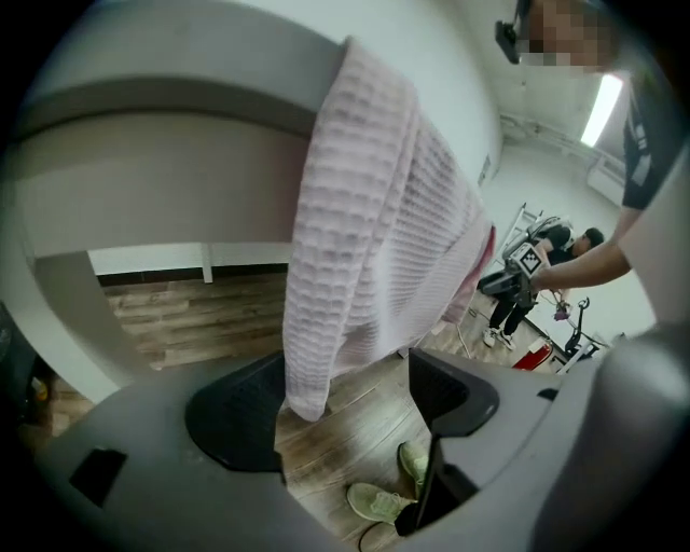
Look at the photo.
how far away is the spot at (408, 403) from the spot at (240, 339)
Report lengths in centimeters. 87.0 cm
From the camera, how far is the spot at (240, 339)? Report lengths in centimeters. 65.9 cm
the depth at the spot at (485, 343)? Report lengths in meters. 1.210 m
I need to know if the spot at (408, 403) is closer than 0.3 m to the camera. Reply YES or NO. NO
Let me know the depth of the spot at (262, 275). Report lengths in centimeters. 109.2 cm
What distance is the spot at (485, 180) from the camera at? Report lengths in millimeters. 2097 mm
